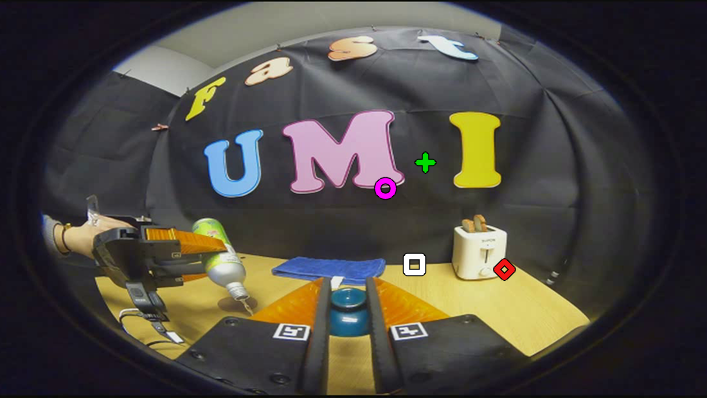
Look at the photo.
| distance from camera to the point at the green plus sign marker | 0.496 metres |
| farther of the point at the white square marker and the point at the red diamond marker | the point at the white square marker |
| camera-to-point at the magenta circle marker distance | 0.544 metres |
